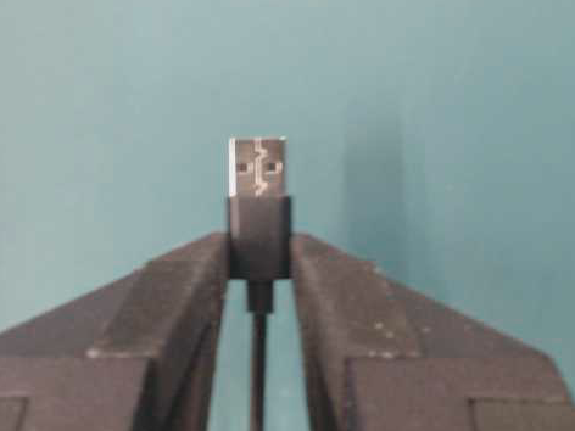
Query: What depth would a depth sensor at the camera report for the silver plug?
Result: approx. 16.5 centimetres
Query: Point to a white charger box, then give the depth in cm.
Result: white charger box not visible
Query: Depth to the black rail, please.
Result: black rail not found
